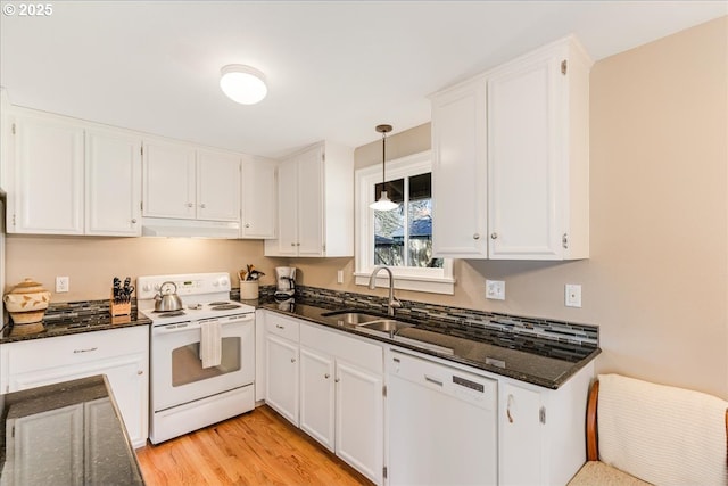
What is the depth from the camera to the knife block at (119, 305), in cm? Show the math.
Edge pixels: (109, 306), (131, 306)
Actual size parallel to the image plane ≈ 16.4 cm
Apparent size = 131 - 109 = 22 px
Focal length ≈ 350 px
Distance from the camera = focal length * actual size / apparent size = 350 * 16.4 / 22 = 260.9 cm
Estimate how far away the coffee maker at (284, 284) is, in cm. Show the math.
Edge pixels: (285, 266), (285, 299)
Actual size parallel to the image plane ≈ 34.0 cm
Apparent size = 299 - 266 = 33 px
Distance from the camera = focal length * actual size / apparent size = 350 * 34.0 / 33 = 360.6 cm
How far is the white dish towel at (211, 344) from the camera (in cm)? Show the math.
Edge pixels: (210, 320), (210, 367)
Actual size parallel to the image plane ≈ 35.7 cm
Apparent size = 367 - 320 = 47 px
Distance from the camera = focal length * actual size / apparent size = 350 * 35.7 / 47 = 265.9 cm
